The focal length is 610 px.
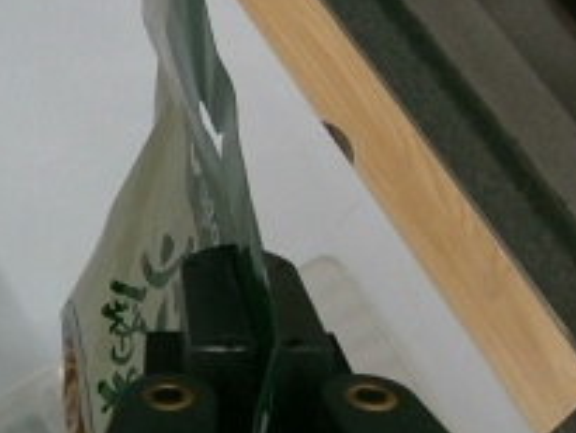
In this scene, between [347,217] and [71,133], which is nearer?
[71,133]

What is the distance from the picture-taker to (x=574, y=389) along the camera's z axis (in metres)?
0.468

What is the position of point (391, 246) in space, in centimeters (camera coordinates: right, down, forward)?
(6.7, 2.1, 42.7)

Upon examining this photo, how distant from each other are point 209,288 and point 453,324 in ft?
1.158

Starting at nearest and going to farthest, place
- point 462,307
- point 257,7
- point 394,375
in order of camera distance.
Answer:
1. point 394,375
2. point 462,307
3. point 257,7

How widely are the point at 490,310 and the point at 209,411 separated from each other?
16.85 inches

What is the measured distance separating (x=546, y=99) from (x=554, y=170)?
0.625 feet

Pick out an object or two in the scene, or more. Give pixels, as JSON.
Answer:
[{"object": "pouch", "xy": [144, 302]}]

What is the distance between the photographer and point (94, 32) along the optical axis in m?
0.403

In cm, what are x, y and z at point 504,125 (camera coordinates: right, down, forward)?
(46.9, -19.9, 147.6)

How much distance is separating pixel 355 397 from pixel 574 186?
1.535 m

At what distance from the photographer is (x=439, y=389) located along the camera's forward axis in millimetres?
397

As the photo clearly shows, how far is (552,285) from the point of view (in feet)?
4.382

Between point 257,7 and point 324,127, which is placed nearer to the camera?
point 324,127

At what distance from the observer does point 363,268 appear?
40.9 cm

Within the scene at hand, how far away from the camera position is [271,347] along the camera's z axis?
0.265ft

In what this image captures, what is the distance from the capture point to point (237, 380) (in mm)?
81

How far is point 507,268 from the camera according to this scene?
1.600 feet
